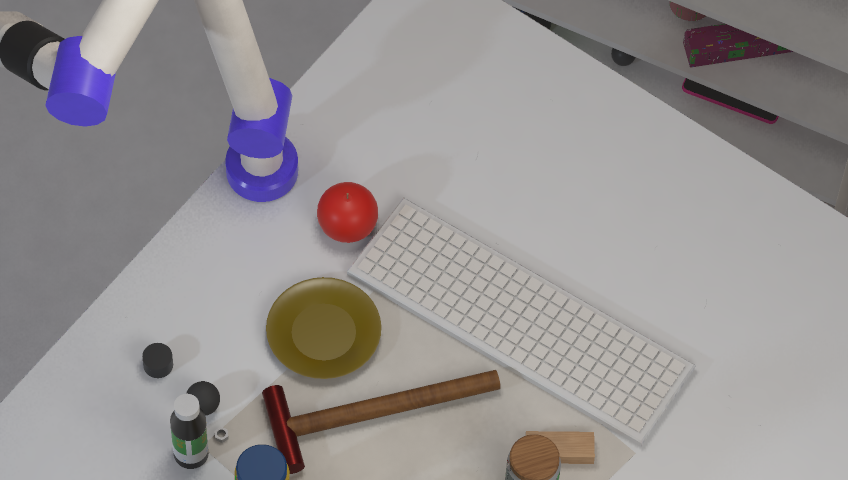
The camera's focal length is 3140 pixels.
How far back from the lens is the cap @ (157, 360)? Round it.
about 13 ft
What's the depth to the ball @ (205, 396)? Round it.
about 13 ft
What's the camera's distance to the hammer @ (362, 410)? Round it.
about 13 ft
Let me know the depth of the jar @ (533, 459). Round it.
about 12 ft
